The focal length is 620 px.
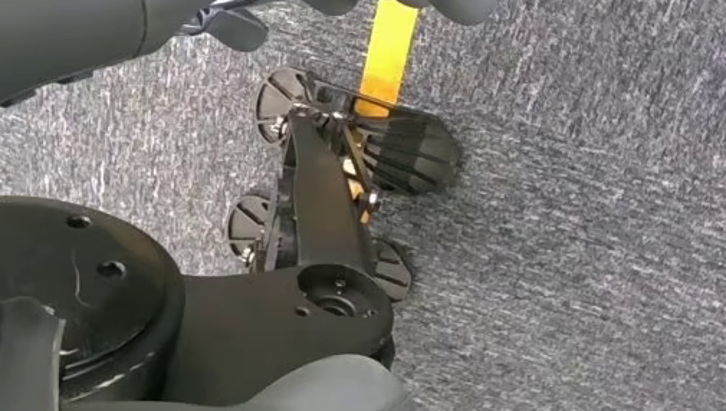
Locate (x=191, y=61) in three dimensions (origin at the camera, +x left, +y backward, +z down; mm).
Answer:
(176, -624, -149)

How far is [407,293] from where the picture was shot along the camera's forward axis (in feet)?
2.15

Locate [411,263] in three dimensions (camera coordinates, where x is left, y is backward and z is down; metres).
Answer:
(-0.049, -0.645, 0.058)

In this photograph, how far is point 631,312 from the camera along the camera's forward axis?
2.048 ft

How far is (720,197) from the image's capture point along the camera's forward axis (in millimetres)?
560

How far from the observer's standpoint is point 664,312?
24.34 inches

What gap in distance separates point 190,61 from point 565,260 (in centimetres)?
42.5

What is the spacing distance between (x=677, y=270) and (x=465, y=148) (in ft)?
0.76

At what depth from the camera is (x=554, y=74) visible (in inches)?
21.29

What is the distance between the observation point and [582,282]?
0.62 m

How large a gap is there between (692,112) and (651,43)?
7.1cm

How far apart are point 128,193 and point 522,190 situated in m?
0.43

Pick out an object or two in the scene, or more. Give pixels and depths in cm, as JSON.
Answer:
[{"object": "grey carpet", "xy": [713, 173], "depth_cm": 55.3}]

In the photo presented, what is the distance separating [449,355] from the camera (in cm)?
68.4

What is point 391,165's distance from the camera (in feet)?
1.94
